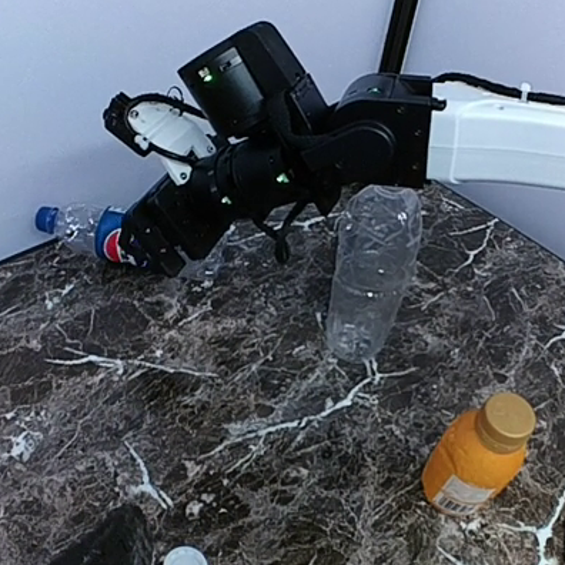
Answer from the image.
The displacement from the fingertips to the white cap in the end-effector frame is 4.6 inches left, 8.4 inches down and 4.7 inches forward.
